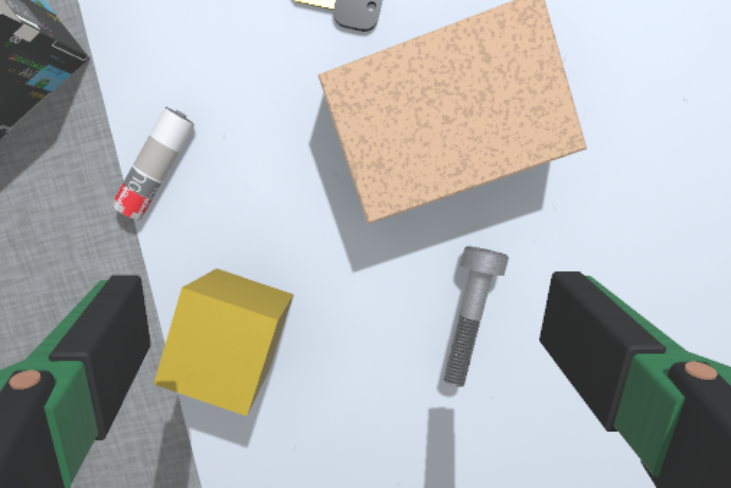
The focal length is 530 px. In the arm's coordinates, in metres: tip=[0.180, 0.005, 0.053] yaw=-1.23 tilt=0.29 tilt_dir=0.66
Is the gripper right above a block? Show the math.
Block: at (222, 340)
Where the gripper would land: (352, 255)
Offset right in the image: about -0.049 m
Offset up in the image: about -0.026 m
Image right, in the arm's axes = (cos(yaw), sin(yaw)) = (cos(-1.23), sin(-1.23)) = (0.334, -0.942)
Image up, in the arm's axes = (-sin(yaw), cos(yaw)) = (0.942, 0.334)
Move = offset right * image right + offset up * image up = -0.049 * (0.334, -0.942) + (-0.026) * (0.942, 0.334) = (-0.041, 0.037) m
Target = tip + move = (0.180, 0.005) + (-0.041, 0.037) = (0.139, 0.042) m
Distance to move = sqrt((-0.041)^2 + 0.037^2) = 0.055 m
Lined up (within 0.02 m)? 0.055 >= 0.02, so no
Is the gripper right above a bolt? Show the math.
Bolt: at (472, 308)
Where the gripper would land: (352, 255)
Offset right in the image: about 0.052 m
Offset up in the image: about -0.021 m
Image right, in the arm's axes = (cos(yaw), sin(yaw)) = (cos(-1.23), sin(-1.23)) = (0.334, -0.942)
Image up, in the arm's axes = (-sin(yaw), cos(yaw)) = (0.942, 0.334)
Move = offset right * image right + offset up * image up = 0.052 * (0.334, -0.942) + (-0.021) * (0.942, 0.334) = (-0.002, -0.056) m
Target = tip + move = (0.180, 0.005) + (-0.002, -0.056) = (0.178, -0.051) m
Distance to move = sqrt((-0.002)^2 + (-0.056)^2) = 0.056 m
Lined up (within 0.02 m)? 0.056 >= 0.02, so no
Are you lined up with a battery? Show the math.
Battery: at (153, 163)
Where the gripper would land: (352, 255)
Offset right in the image: about -0.086 m
Offset up in the image: about 0.042 m
Image right, in the arm's axes = (cos(yaw), sin(yaw)) = (cos(-1.23), sin(-1.23)) = (0.334, -0.942)
Image up, in the arm's axes = (-sin(yaw), cos(yaw)) = (0.942, 0.334)
Move = offset right * image right + offset up * image up = -0.086 * (0.334, -0.942) + 0.042 * (0.942, 0.334) = (0.011, 0.095) m
Target = tip + move = (0.180, 0.005) + (0.011, 0.095) = (0.191, 0.100) m
Distance to move = sqrt(0.011^2 + 0.095^2) = 0.096 m
Lined up (within 0.02 m)? 0.096 >= 0.02, so no
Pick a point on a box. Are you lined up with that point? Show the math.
Box: at (454, 109)
Where the gripper would land: (352, 255)
Offset right in the image: about 0.038 m
Offset up in the image: about 0.060 m
Image right, in the arm's axes = (cos(yaw), sin(yaw)) = (cos(-1.23), sin(-1.23)) = (0.334, -0.942)
Image up, in the arm's axes = (-sin(yaw), cos(yaw)) = (0.942, 0.334)
Move = offset right * image right + offset up * image up = 0.038 * (0.334, -0.942) + 0.060 * (0.942, 0.334) = (0.069, -0.016) m
Target = tip + move = (0.180, 0.005) + (0.069, -0.016) = (0.249, -0.011) m
Distance to move = sqrt(0.069^2 + (-0.016)^2) = 0.071 m
Lined up (within 0.02 m)? 0.071 >= 0.02, so no
